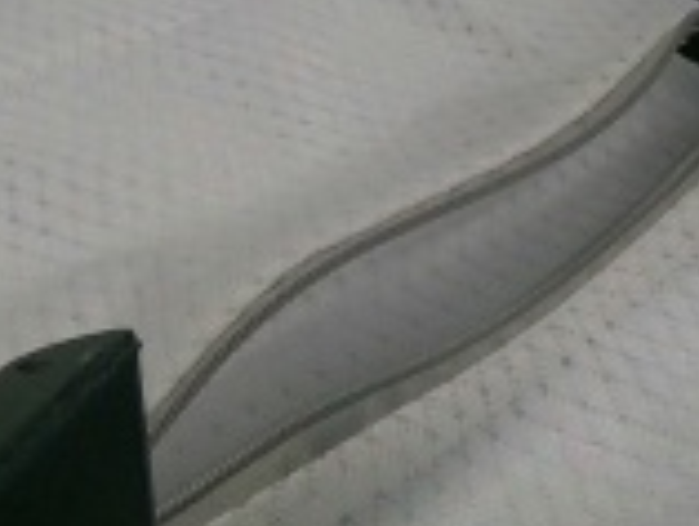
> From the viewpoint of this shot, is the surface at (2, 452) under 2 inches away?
No.
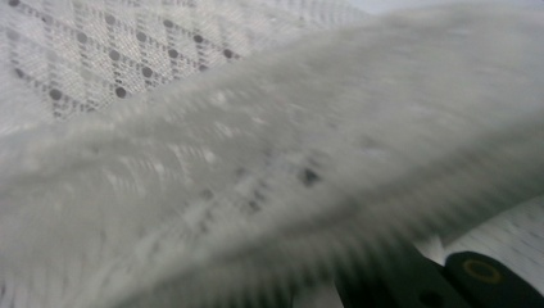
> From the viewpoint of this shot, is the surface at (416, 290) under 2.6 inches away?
Yes.
